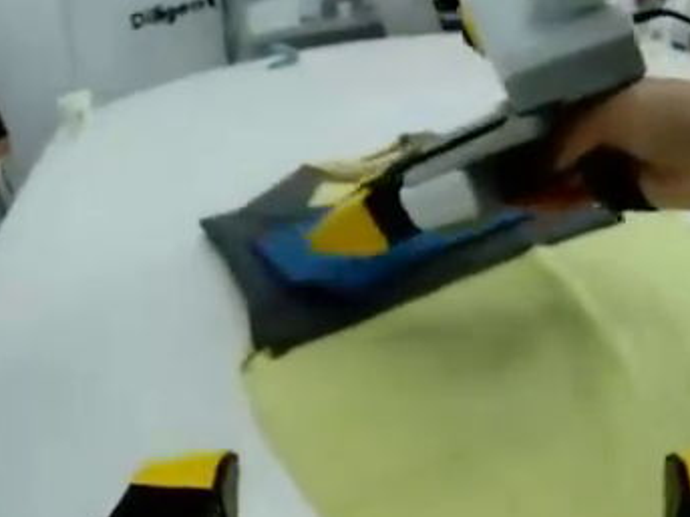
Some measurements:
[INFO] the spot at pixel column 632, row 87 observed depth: 5.6in
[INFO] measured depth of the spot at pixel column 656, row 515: 4.9in
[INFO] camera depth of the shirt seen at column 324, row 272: 10.6in
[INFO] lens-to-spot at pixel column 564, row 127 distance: 6.5in
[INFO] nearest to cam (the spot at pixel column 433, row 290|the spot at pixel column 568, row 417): the spot at pixel column 568, row 417
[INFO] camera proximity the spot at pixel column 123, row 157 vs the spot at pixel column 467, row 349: the spot at pixel column 467, row 349
